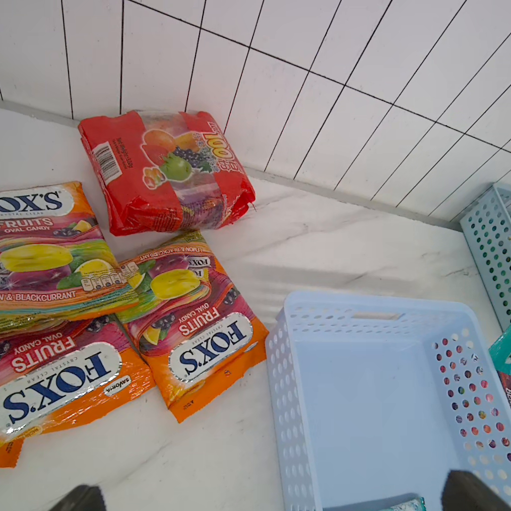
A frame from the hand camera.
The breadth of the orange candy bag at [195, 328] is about 118 millimetres.
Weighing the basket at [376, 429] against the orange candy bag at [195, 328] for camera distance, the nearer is the orange candy bag.
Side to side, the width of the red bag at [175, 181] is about 157 millimetres.
